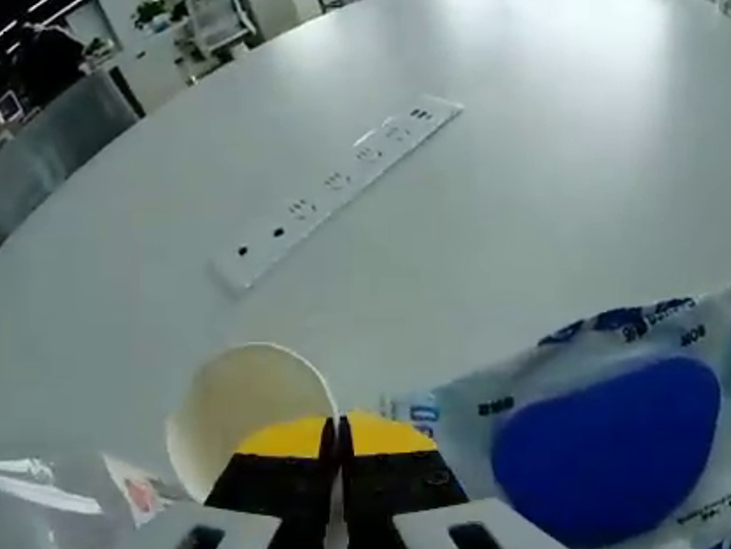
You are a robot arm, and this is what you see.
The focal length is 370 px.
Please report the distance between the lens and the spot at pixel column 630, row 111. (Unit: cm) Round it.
30 centimeters

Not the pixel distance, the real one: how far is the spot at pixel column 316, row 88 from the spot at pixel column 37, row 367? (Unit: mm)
496 millimeters

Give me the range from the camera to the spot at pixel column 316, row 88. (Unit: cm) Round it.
47 centimeters

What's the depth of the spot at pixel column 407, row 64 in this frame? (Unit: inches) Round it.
18 inches

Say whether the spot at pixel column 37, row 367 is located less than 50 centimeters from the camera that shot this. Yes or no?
Yes

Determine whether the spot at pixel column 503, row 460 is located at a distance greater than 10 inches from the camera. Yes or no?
No

